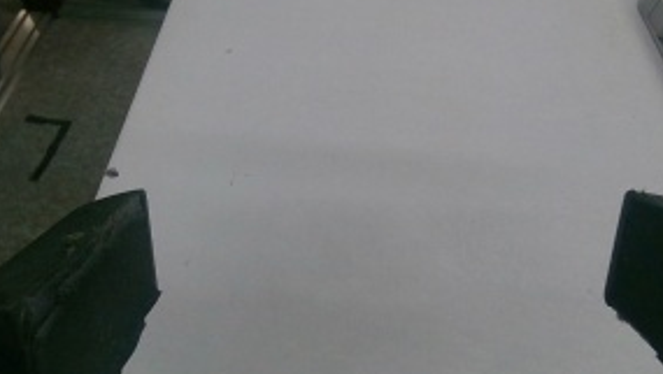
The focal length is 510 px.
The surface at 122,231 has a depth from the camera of 8.3 centimetres.
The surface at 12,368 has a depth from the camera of 5.9 centimetres.
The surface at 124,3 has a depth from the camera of 129.8 centimetres.
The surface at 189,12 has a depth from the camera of 22.7 centimetres.
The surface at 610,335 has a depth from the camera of 14.7 centimetres.
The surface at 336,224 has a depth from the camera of 16.5 centimetres.
